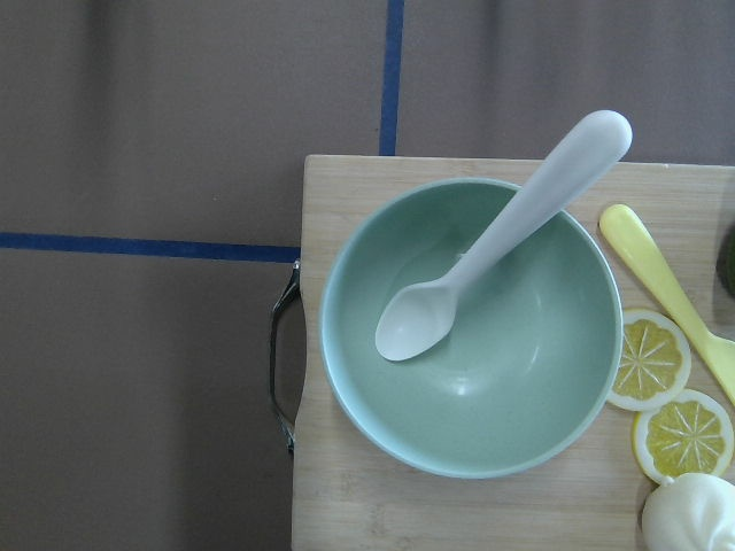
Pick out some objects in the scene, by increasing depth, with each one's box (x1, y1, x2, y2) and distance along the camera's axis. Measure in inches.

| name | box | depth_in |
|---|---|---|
| white spoon | [376, 110, 632, 360] | 11.0 |
| green bowl | [319, 178, 622, 479] | 11.0 |
| yellow spoon | [599, 204, 735, 404] | 12.1 |
| lemon slice | [608, 309, 691, 411] | 12.1 |
| lemon slice | [633, 389, 735, 484] | 12.1 |
| wooden tray | [293, 156, 735, 551] | 12.5 |

